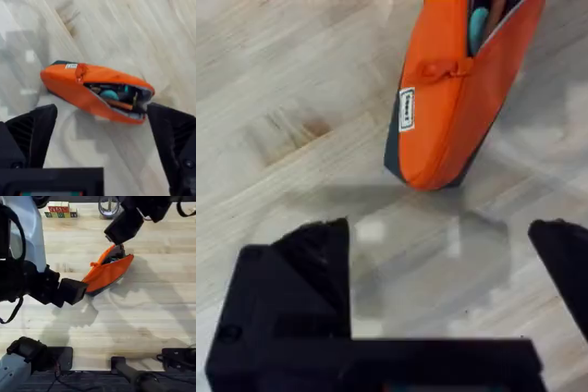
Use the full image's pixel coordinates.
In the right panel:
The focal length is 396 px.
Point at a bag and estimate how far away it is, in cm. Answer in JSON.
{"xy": [457, 93], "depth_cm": 29.7}
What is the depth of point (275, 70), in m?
0.394
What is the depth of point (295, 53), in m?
0.395
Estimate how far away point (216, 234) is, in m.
0.385
